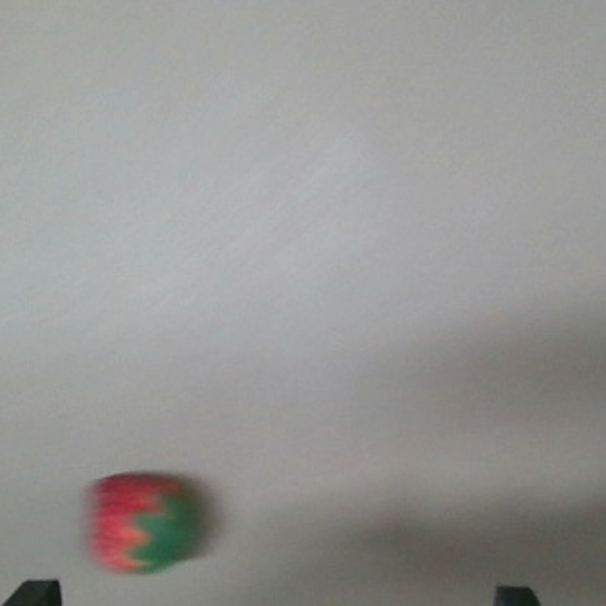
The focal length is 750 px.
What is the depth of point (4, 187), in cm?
25.9
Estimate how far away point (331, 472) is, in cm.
24.7
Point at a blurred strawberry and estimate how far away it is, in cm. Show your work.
Position in the image: (143, 522)
Opposite edges: (147, 472), (147, 574)
Size in the image = 574 - 472 = 102 px
Real size ≈ 3.6 cm
Depth = focal length · real size / size in the image = 750 · 3.6 / 102 = 26.5 cm
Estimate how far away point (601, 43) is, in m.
0.220
